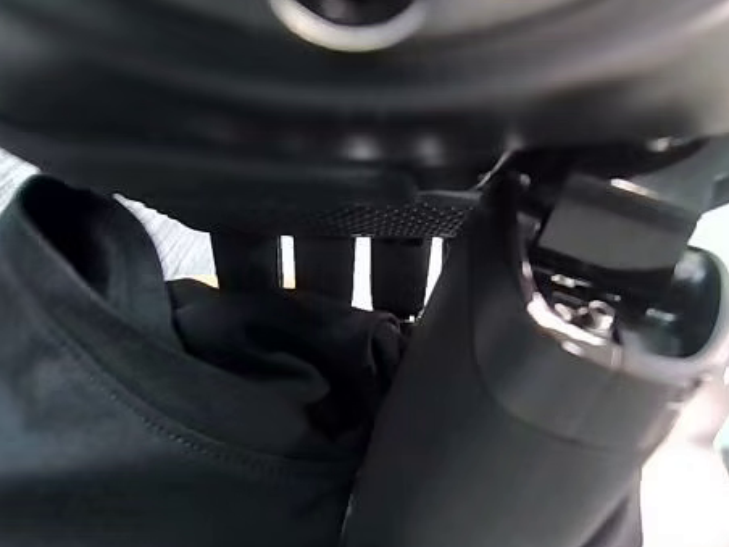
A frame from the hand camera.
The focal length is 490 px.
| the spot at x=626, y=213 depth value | 62 mm |
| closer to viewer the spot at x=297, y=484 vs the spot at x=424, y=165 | the spot at x=424, y=165 |
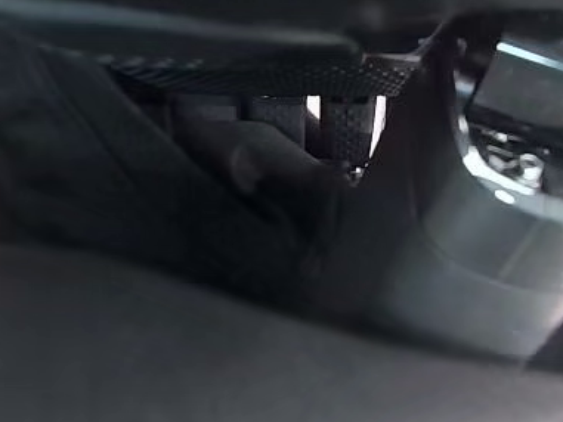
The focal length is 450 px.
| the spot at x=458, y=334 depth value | 73 mm |
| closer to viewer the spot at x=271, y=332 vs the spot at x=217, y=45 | the spot at x=217, y=45 |
